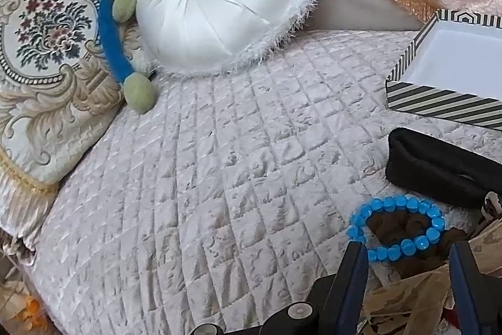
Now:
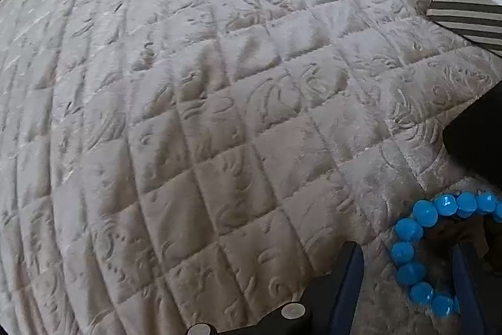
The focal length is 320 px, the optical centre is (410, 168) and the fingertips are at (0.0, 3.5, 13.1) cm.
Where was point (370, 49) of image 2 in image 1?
[354, 136]
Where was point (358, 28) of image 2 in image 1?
[348, 126]
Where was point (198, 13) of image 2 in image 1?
[257, 133]
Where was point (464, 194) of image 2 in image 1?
[393, 199]
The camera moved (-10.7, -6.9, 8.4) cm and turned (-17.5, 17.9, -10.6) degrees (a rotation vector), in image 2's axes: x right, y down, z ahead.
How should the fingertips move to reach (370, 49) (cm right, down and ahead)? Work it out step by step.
Match in image 1: (354, 136)
Lens distortion: small
Without the rotation = (354, 136) rotated by (17.5, -17.9, 10.6) degrees = (249, -3)
Shift in x = 249 - 370 = -121 px
Pixels from centre = 249 - 410 = -161 px
Depth = (focal length · move right - pixels from centre · move ahead) / shift = (320 · (-10.7) - (-161) · 8.4) / (-121) = (-3424 - (-1352.4)) / (-121) = -2071.6 / (-121) = 17.1 cm
Right of the camera ≈ -2.2 cm
Down from the camera ≈ -6.7 cm
From the fingertips = (right, down, depth) - fingertips = (-2.2, -6.7, 17.1) - (0.0, 3.5, 13.1) = (-2.2, -10.2, 4.0) cm
Between the fingers? no
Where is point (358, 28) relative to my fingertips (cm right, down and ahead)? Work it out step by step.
Match in image 1: (348, 126)
Lens distortion: large, but it has little effect on this depth
Without the rotation = (348, 126) rotated by (17.5, -17.9, 10.6) degrees = (242, -19)
Shift in x = 242 - 358 = -116 px
Pixels from centre = 242 - 410 = -168 px
Depth = (focal length · move right - pixels from centre · move ahead) / shift = (320 · (-10.7) - (-168) · 8.4) / (-116) = (-3424 - (-1411.2)) / (-116) = -2012.8 / (-116) = 17.4 cm
Right of the camera ≈ -3.0 cm
Down from the camera ≈ -8.2 cm
From the fingertips = (right, down, depth) - fingertips = (-3.0, -8.2, 17.4) - (0.0, 3.5, 13.1) = (-3.0, -11.7, 4.3) cm
Between the fingers? no
